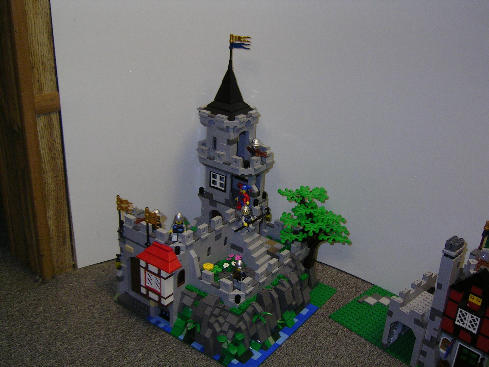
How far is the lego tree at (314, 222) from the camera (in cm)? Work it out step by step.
Endpoints: (278, 190), (316, 254)
True size ≈ 12.1 cm
Size in the image = √((316 - 278)² + (254 - 190)²) = 74 px
Focal length ≈ 510 px
Distance from the camera = focal length × true size / size in the image = 510 × 12.1 / 74 = 83.4 cm
